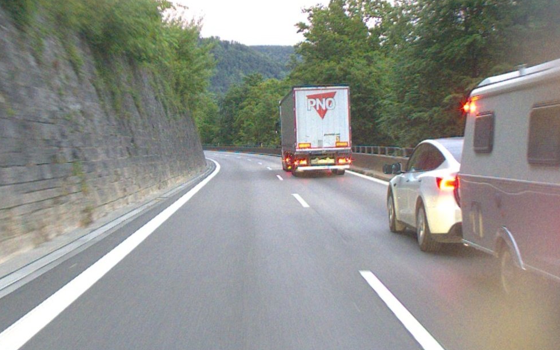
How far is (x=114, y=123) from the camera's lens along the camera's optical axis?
85.3 feet

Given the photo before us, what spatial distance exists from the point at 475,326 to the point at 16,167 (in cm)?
865

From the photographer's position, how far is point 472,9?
62436 mm

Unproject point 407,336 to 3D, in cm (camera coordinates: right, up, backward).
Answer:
(104, -125, -757)

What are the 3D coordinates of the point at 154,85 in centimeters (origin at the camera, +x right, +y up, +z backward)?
(-563, 379, -4114)

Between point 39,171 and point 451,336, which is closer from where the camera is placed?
point 451,336

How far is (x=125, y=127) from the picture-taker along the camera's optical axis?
2820 centimetres

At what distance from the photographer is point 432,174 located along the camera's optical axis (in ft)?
44.0

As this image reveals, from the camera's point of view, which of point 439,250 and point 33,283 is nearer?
point 33,283

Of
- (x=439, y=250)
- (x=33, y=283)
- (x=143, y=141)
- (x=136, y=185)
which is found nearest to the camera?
(x=33, y=283)

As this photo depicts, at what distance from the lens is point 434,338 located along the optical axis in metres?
7.43

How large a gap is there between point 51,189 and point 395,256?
255 inches

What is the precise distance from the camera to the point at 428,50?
6350 centimetres

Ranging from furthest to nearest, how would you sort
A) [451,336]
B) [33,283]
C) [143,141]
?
[143,141]
[33,283]
[451,336]

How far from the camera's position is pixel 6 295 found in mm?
9715

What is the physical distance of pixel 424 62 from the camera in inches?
2515

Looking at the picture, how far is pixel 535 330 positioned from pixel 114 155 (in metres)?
17.8

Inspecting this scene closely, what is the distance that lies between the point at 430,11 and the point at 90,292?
60.8 m

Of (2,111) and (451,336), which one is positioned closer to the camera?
(451,336)

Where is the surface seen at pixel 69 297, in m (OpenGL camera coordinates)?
(-2.18, -1.20, -9.60)

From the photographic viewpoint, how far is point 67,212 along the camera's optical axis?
1680cm

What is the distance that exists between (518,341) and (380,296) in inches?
90.0

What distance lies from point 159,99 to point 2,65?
1117 inches
